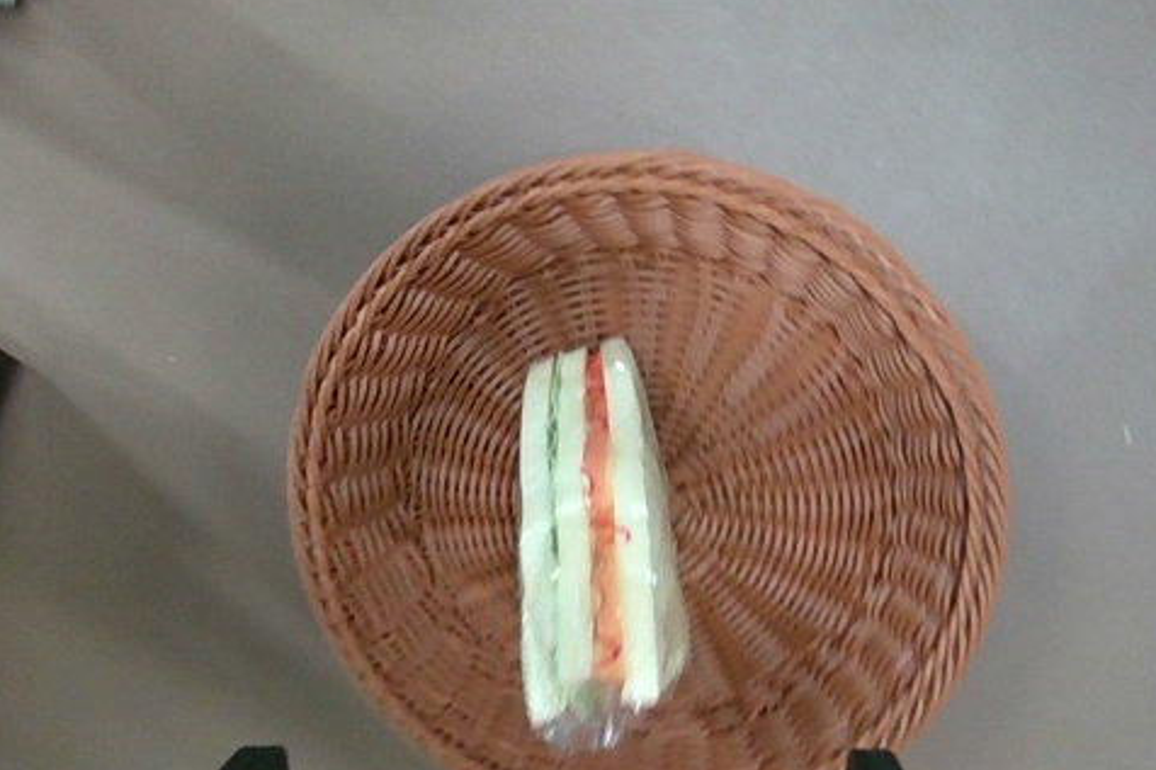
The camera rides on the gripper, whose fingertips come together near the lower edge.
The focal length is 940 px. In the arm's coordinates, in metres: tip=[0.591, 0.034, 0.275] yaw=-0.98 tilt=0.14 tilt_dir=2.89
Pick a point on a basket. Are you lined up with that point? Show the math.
Basket: pixel (819, 397)
Spot straight below the gripper: (675, 430)
Gap right in the picture ≈ 0.061 m
Gap up in the picture ≈ 0.013 m
Picture right, in the arm's axes = (cos(yaw), sin(yaw)) = (cos(-0.98), sin(-0.98)) = (0.557, -0.830)
Picture up, in the arm's axes = (-sin(yaw), cos(yaw)) = (0.830, 0.557)
Move = gap right × picture right + gap up × picture up = 0.061 × (0.557, -0.830) + 0.013 × (0.830, 0.557) = (0.045, -0.043) m
New position = tip + move = (0.591, 0.034) + (0.045, -0.043) = (0.636, -0.009) m
Distance to move = √(0.045² + (-0.043)²) = 0.062 m
Lined up (within 0.02 m)? 0.062 ≥ 0.02, so no
